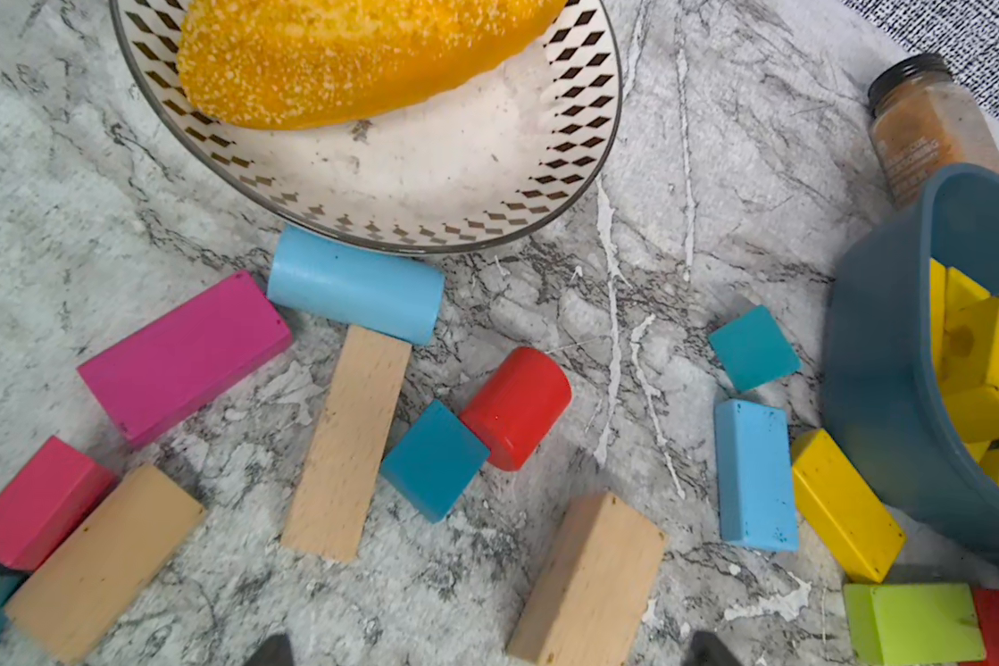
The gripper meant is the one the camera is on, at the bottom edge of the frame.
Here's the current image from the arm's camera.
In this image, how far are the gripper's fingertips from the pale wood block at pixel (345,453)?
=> 11.7 cm
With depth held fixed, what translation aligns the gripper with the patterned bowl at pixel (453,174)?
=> Left: 1.1 cm, up: 2.3 cm
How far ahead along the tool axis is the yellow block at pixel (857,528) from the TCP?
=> 13.1 cm
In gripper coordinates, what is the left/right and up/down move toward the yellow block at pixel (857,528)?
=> Right: 16.3 cm, down: 10.4 cm
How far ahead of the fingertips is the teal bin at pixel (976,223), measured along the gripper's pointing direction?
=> 24.2 cm
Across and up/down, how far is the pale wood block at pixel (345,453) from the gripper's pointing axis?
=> Left: 4.5 cm, down: 4.1 cm
